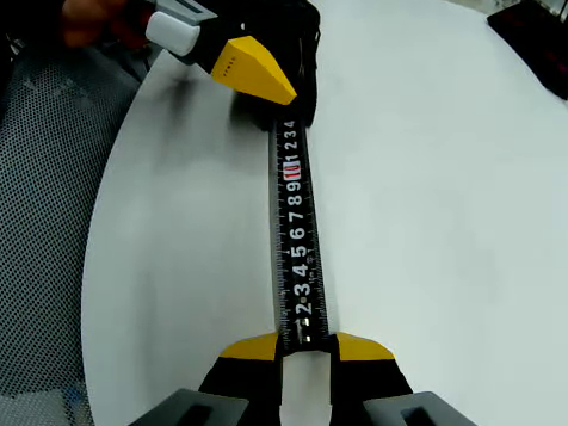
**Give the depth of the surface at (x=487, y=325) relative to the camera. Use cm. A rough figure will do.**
11 centimeters

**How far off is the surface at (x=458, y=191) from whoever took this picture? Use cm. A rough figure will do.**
14 centimeters

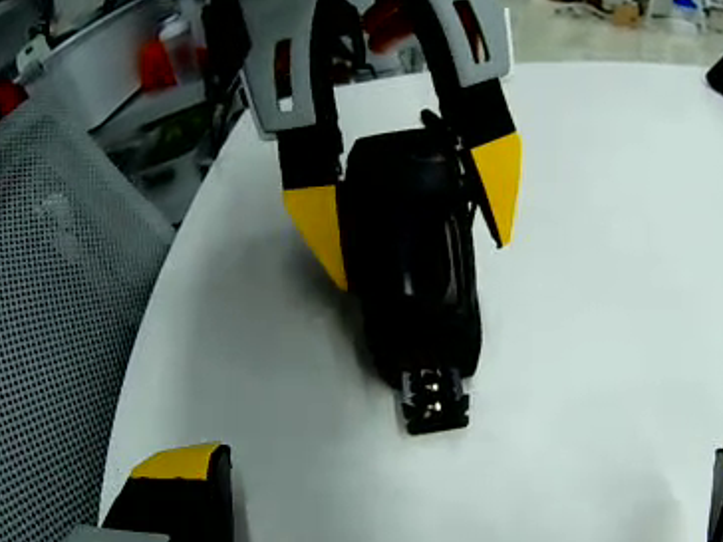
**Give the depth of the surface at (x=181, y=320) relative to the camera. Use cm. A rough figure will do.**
23 centimeters

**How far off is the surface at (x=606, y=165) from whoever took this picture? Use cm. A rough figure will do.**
25 centimeters

